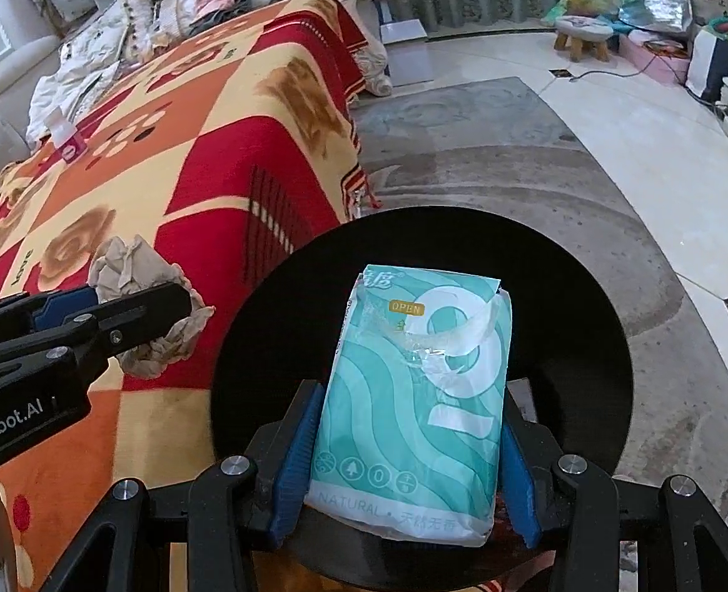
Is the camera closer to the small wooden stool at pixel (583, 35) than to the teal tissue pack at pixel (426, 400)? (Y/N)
N

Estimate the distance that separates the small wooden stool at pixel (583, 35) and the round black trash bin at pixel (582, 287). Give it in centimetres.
About 160.9 cm

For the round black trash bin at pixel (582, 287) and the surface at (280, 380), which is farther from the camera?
The surface at (280, 380)

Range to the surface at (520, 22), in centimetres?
About 156.4 cm

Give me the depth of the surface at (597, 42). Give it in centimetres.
About 112.4 cm

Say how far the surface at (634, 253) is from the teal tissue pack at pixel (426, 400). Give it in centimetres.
About 80.0 cm

